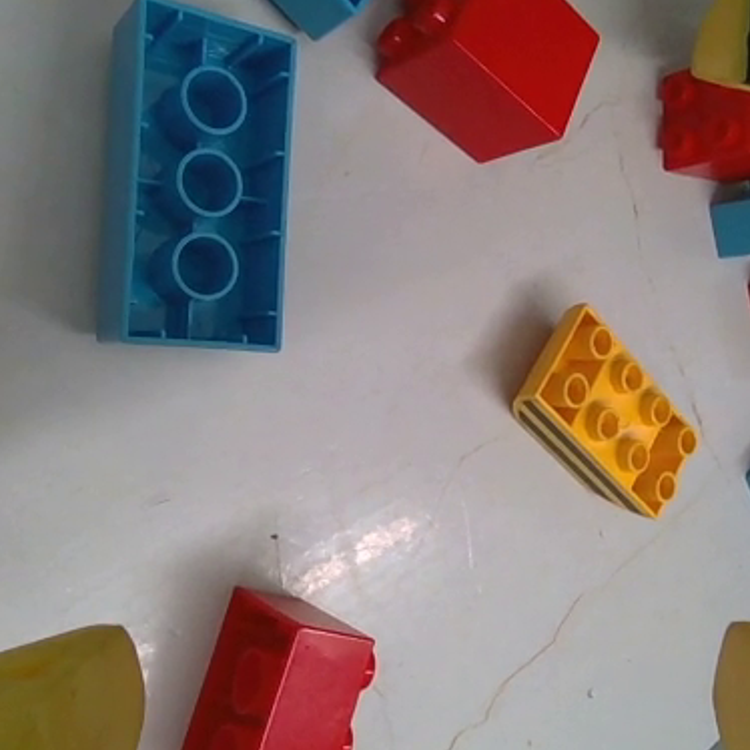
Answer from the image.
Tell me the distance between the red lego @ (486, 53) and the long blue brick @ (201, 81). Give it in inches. 2.5
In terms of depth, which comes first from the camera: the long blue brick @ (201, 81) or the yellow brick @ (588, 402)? long blue brick
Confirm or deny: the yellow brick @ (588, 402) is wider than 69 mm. no
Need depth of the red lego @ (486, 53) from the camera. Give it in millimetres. 177
